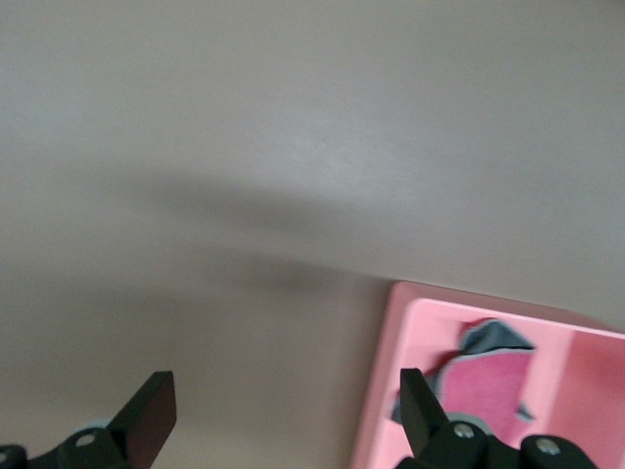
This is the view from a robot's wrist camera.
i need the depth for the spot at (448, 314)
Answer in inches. 17.2 in
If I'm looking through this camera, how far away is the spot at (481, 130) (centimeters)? 41.5 cm
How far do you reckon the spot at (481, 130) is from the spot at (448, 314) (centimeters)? 20.9 cm
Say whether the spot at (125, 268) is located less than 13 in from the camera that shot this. nope
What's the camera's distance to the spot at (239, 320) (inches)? 17.4 in
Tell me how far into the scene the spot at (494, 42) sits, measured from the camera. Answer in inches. 15.9 in
